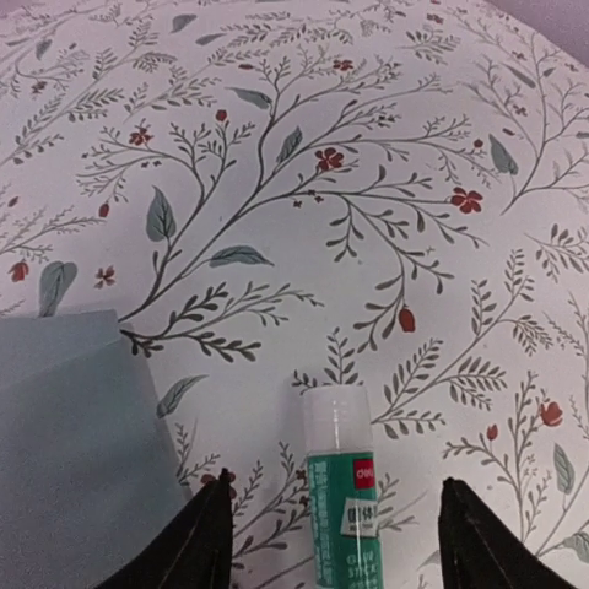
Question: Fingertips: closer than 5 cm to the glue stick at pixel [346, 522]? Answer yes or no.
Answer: Yes

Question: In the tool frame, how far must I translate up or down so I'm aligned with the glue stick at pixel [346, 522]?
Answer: 3.0 cm down

